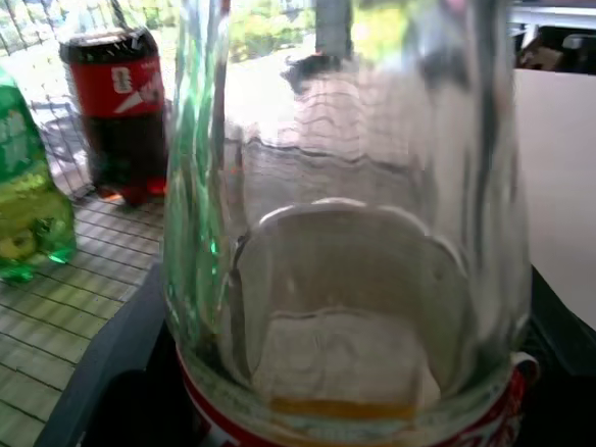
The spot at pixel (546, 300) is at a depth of 0.07 metres.
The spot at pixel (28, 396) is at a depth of 0.16 metres.
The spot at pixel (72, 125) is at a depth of 0.30 metres.
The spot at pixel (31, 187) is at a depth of 0.20 metres.
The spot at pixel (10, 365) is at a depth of 0.18 metres.
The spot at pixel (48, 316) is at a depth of 0.20 metres.
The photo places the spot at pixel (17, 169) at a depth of 0.19 metres.
